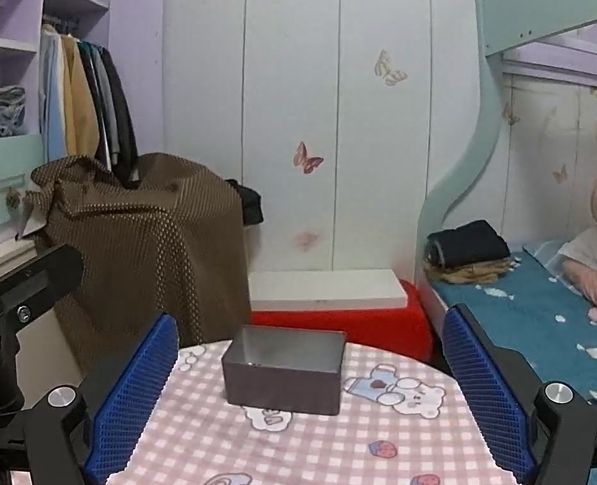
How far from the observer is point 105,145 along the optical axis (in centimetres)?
131.6

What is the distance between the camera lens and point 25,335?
892mm

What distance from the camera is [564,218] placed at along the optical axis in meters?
1.677

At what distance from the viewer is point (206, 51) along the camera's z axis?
5.024 ft

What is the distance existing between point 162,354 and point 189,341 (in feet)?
3.111

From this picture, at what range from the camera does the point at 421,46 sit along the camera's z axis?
1.497 meters

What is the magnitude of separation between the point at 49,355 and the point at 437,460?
1104 mm

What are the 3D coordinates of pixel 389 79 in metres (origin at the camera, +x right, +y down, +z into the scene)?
(0.389, -0.690, 1.549)

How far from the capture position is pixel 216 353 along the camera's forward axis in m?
0.592

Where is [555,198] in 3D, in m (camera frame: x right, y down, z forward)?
(1.271, -0.199, 1.651)

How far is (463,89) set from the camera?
154.0cm

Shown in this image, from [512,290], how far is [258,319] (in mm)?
998

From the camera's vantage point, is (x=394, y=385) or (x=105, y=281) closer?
(x=394, y=385)

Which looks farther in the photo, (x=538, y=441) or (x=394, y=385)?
(x=394, y=385)

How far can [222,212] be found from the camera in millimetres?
1214

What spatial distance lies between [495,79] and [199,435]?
5.696 feet

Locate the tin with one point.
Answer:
(283, 374)

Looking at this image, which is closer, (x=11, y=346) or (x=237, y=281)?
(x=11, y=346)
